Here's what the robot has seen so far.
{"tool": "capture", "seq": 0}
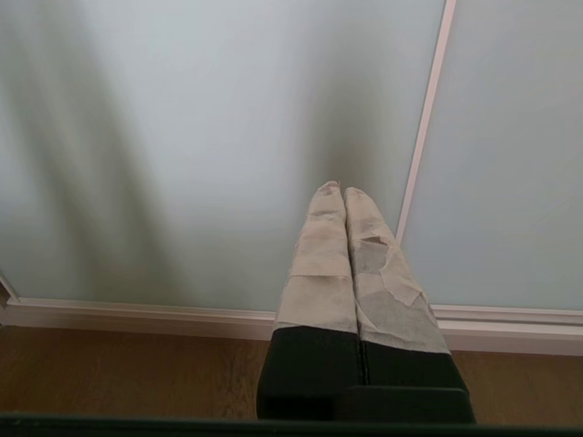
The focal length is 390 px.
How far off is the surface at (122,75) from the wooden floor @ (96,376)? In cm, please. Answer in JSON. {"result_cm": 62.7}
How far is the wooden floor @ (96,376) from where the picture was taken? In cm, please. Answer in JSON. {"result_cm": 81.9}
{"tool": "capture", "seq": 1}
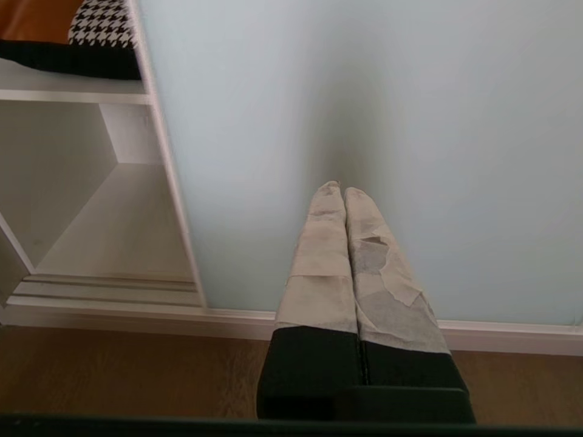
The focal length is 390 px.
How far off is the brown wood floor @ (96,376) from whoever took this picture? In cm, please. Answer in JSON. {"result_cm": 81.9}
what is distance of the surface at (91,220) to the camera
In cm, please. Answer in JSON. {"result_cm": 105.0}
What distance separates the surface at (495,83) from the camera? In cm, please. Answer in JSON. {"result_cm": 47.1}
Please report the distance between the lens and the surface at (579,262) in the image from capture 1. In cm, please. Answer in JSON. {"result_cm": 64.7}
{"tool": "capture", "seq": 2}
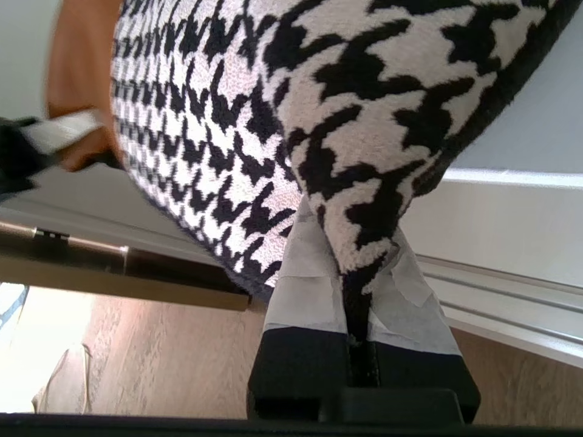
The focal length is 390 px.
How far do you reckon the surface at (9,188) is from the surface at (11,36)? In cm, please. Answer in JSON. {"result_cm": 27.5}
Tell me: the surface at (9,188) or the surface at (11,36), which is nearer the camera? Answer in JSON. {"result": "surface at (9,188)"}
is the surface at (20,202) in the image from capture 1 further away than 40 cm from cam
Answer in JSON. {"result": true}
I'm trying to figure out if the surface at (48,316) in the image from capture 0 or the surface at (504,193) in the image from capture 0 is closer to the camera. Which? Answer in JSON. {"result": "surface at (504,193) in the image from capture 0"}
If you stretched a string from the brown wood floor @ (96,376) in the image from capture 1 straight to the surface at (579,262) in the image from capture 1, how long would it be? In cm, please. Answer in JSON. {"result_cm": 95.0}
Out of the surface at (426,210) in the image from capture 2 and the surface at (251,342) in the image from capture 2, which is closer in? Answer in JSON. {"result": "surface at (426,210) in the image from capture 2"}
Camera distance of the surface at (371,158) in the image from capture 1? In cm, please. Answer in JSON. {"result_cm": 56.2}
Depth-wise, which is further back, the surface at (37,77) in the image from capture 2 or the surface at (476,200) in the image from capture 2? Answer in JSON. {"result": "surface at (476,200) in the image from capture 2"}
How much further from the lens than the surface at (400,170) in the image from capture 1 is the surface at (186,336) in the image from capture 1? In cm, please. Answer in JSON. {"result_cm": 30.9}
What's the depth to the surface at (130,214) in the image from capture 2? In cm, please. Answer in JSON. {"result_cm": 65.5}
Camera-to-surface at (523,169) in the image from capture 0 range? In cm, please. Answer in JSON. {"result_cm": 54.4}
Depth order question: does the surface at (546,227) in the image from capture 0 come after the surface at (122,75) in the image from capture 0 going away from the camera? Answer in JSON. {"result": true}
